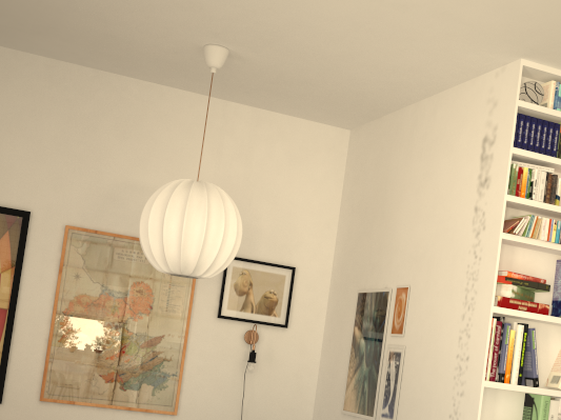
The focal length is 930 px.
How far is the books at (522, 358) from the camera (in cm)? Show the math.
Endpoints: (526, 324), (519, 385)
Actual size ~ 30.0 cm
Size in the image = sqrt((526 - 519)**2 + (385 - 324)**2) = 61 px
Distance = focal length * actual size / size in the image = 930 * 30.0 / 61 = 457.4 cm
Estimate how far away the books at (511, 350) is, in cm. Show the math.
Endpoints: (516, 323), (507, 384)
Actual size ~ 30.1 cm
Size in the image = sqrt((516 - 507)**2 + (384 - 323)**2) = 62 px
Distance = focal length * actual size / size in the image = 930 * 30.1 / 62 = 451.5 cm
